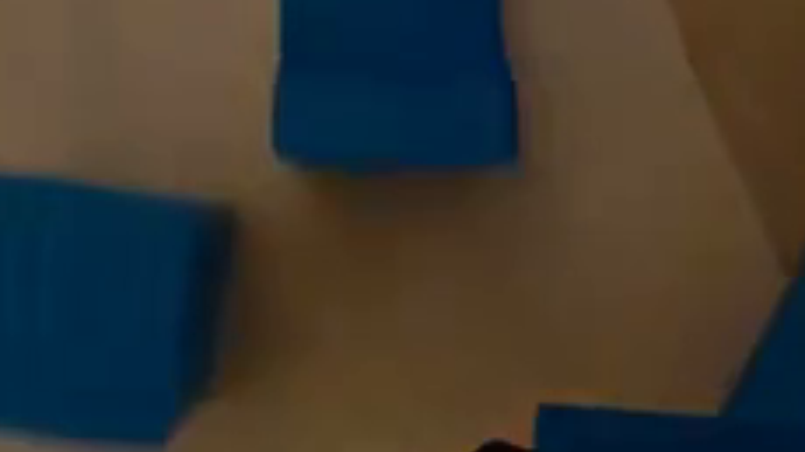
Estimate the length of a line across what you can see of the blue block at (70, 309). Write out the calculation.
Real size ≈ 2.9 cm
Edge pixels: (52, 437), (89, 187)
Apparent size = √((89 - 52)² + (437 - 187)²) = 253 px
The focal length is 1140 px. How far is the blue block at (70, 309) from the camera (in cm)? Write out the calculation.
Depth = focal length · real size / apparent size = 1140 · 2.9 / 253 = 13.1 cm
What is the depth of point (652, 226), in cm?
17.3
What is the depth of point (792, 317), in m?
0.163
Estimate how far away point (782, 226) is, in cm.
17.7
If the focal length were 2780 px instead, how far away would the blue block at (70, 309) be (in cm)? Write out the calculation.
Depth = focal length · real size / apparent size = 2780 · 2.9 / 253 = 31.9 cm
